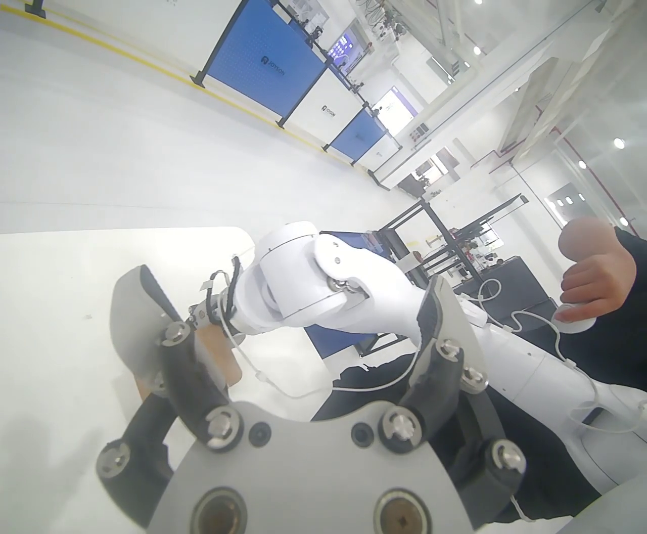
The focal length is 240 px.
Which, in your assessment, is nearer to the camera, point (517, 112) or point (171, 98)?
point (171, 98)

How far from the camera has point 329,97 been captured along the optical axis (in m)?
3.78

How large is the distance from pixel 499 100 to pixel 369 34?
2.95 meters

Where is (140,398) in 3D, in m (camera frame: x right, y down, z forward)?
(-0.290, 0.218, 0.386)

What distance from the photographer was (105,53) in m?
1.86

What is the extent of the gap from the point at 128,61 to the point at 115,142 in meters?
1.27

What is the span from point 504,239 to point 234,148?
5962 mm

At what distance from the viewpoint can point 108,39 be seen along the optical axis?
1.93 metres

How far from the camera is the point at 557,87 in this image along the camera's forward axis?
4.25 metres

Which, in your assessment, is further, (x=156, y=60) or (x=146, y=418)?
(x=156, y=60)

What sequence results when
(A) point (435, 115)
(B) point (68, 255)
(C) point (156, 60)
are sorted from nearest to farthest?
(B) point (68, 255) < (C) point (156, 60) < (A) point (435, 115)

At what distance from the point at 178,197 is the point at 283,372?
1.52 meters

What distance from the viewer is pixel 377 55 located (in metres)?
5.17

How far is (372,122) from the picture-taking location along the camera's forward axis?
4737mm

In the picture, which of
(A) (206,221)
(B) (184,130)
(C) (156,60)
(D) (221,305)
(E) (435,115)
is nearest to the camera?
(D) (221,305)

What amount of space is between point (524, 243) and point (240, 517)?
22.887ft

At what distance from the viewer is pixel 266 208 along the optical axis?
2.33 m

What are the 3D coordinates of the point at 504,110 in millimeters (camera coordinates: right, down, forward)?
(4584, -3759, 5472)

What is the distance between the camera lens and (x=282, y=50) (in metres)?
2.80

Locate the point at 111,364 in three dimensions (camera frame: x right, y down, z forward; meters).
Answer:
(-0.338, 0.162, 0.384)

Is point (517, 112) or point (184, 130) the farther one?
point (517, 112)

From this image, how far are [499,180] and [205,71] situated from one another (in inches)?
263.23

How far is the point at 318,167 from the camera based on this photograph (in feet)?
13.60
